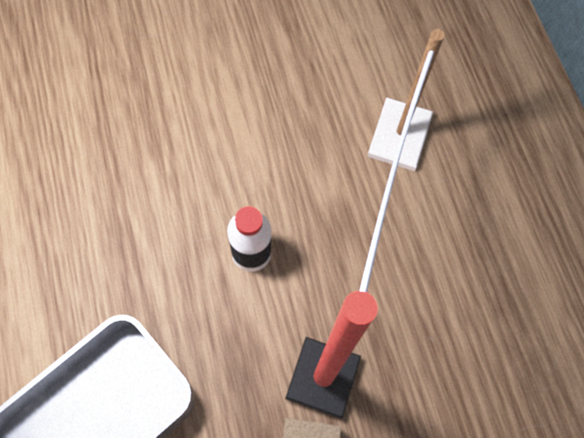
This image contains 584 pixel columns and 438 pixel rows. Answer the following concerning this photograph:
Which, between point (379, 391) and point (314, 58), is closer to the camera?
point (379, 391)

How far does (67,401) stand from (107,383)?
4.8cm

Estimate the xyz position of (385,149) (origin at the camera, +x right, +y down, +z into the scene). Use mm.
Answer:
(122, -91, 872)

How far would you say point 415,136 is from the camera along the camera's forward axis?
2.889 feet

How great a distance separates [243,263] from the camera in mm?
796

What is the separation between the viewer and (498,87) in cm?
92.9

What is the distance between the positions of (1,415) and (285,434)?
310mm

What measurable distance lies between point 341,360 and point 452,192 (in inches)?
14.32

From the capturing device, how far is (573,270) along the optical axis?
83.6cm

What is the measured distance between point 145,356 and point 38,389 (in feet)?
0.400

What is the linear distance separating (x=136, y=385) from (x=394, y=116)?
0.474m

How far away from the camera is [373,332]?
2.625 ft

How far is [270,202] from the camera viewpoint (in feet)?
2.812

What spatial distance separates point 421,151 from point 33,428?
0.578 m

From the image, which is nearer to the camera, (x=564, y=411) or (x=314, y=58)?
(x=564, y=411)

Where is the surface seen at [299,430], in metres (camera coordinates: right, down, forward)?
(0.008, 0.233, 0.732)

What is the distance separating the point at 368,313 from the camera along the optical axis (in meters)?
0.451

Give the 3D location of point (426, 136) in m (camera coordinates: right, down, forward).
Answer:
(0.180, -0.112, 0.898)

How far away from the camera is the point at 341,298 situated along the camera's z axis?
0.814 m

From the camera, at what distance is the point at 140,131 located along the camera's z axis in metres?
0.888
